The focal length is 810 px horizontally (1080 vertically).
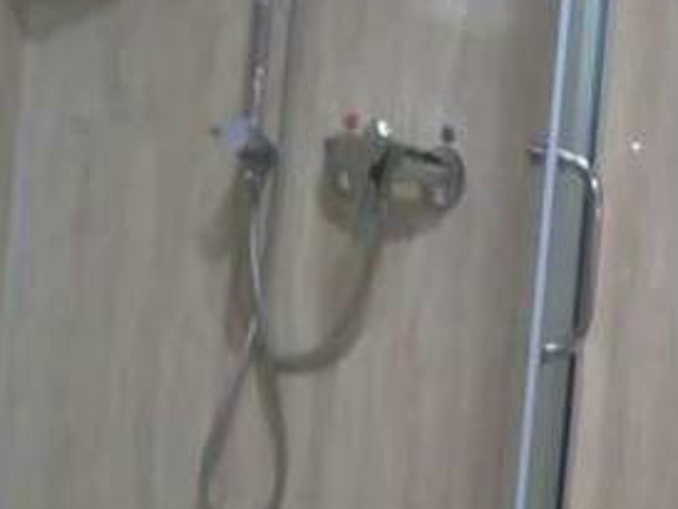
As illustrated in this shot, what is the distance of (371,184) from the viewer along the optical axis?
1177 millimetres

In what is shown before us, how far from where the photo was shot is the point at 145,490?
49.27 inches

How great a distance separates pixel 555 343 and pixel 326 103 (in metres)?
0.574

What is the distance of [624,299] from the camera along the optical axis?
113.4cm

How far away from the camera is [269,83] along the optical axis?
4.101 feet

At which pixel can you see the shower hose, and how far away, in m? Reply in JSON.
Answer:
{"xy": [264, 383], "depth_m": 1.229}

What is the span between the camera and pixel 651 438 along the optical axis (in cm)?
111.1

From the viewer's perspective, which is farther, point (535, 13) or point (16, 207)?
point (16, 207)

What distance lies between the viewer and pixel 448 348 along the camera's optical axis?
117.8cm

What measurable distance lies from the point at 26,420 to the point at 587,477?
81.9 cm

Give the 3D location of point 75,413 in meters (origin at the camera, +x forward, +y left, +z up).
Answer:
(1.281, 0.372, -0.177)

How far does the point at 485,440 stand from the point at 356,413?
7.50 inches

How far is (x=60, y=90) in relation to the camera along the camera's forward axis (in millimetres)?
1324

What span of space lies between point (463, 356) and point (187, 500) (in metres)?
0.430

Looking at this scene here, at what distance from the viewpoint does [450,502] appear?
1158mm

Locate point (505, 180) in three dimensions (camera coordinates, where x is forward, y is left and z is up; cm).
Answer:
(118.2, -24.5, 8.3)
